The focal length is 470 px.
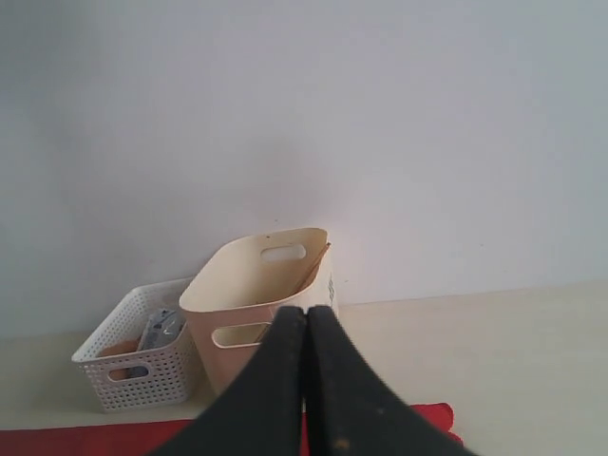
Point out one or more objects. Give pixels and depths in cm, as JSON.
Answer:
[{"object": "cream bin", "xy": [257, 286], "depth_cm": 77.7}]

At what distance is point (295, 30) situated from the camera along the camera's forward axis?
64.1 cm

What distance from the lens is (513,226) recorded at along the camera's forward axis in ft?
2.236

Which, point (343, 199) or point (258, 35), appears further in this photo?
point (343, 199)

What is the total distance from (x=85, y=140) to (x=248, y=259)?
0.326 meters

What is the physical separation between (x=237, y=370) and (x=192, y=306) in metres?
0.099

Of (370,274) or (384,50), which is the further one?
(370,274)

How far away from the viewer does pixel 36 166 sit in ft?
2.612

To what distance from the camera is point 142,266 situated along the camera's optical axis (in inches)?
32.66

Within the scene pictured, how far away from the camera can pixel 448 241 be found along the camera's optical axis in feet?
2.322

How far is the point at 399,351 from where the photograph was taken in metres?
0.628

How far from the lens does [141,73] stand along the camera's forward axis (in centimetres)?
70.4

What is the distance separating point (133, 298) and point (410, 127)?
0.527m

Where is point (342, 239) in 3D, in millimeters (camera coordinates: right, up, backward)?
(64, -48, -739)

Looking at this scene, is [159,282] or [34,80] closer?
[34,80]

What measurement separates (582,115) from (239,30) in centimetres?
47.0

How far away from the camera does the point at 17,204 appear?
2.729 ft

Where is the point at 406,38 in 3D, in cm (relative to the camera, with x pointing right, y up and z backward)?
(13.7, 22.5, -62.0)
